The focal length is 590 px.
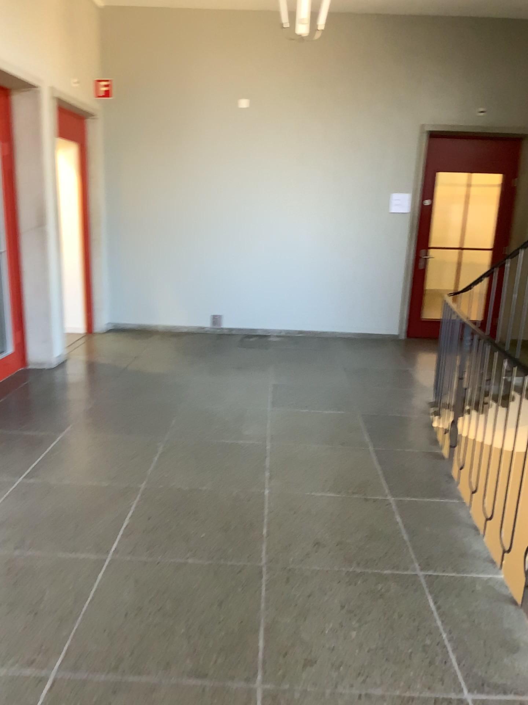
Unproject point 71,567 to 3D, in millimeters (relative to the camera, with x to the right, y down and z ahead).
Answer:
(-809, 940, 2475)

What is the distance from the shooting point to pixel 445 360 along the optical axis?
3543 mm

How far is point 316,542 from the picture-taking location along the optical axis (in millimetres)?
2734

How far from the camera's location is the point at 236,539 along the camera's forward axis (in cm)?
273

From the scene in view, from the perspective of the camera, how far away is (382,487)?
10.8ft

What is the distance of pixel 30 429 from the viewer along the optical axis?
152 inches

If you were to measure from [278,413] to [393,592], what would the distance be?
6.79 ft

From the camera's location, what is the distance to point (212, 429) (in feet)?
13.2

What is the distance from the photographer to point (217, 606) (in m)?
2.28

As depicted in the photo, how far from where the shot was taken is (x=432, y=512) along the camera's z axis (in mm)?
3031

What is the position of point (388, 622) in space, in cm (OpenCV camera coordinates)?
(47, 105, 222)

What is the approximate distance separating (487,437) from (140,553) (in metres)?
1.88

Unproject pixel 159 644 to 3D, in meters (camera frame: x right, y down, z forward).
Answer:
(-0.37, 1.06, 2.07)

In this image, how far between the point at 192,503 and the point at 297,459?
0.82m

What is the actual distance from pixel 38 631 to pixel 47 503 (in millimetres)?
926

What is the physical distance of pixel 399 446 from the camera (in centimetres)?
385

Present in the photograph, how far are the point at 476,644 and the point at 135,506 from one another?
1678 mm

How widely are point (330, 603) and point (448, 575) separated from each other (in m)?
0.57
